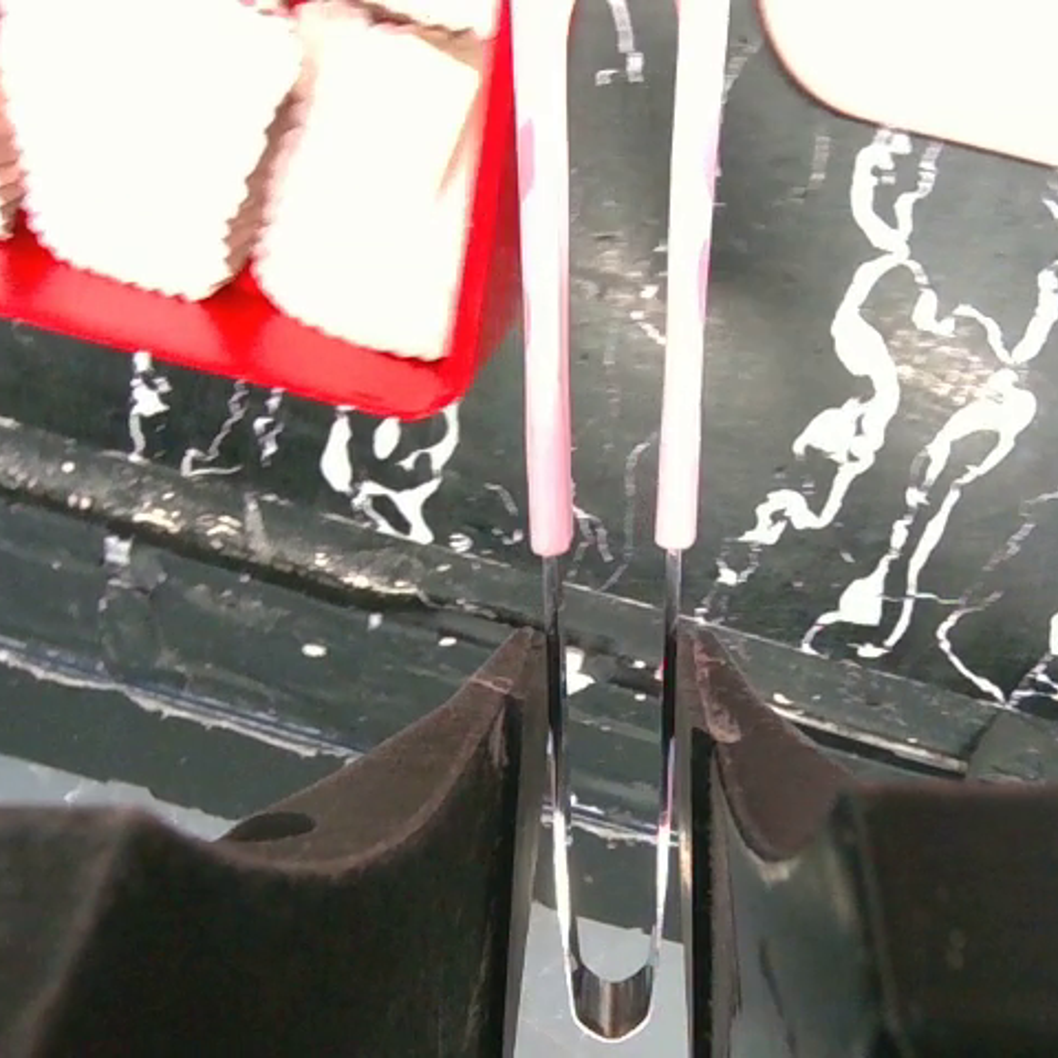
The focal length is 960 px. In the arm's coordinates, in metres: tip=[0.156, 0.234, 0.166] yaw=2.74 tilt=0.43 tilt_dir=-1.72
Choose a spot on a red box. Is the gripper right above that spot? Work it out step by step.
Red box: at (228, 336)
Spot straight below the gripper: (685, 371)
Gap right in the image ≈ -0.119 m
Gap up in the image ≈ 0.018 m
Image right, in the arm's axes = (cos(yaw), sin(yaw)) = (cos(2.74), sin(2.74)) = (-0.920, 0.391)
Image up, in the arm's axes = (-sin(yaw), cos(yaw)) = (-0.391, -0.920)
Move = gap right × image right + gap up × image up = -0.119 × (-0.920, 0.391) + 0.018 × (-0.391, -0.920) = (0.102, -0.063) m
New position = tip + move = (0.156, 0.234) + (0.102, -0.063) = (0.258, 0.171) m
Distance to move = √(0.102² + (-0.063)²) = 0.120 m
Lined up (within 0.02 m)? 0.120 ≥ 0.02, so no
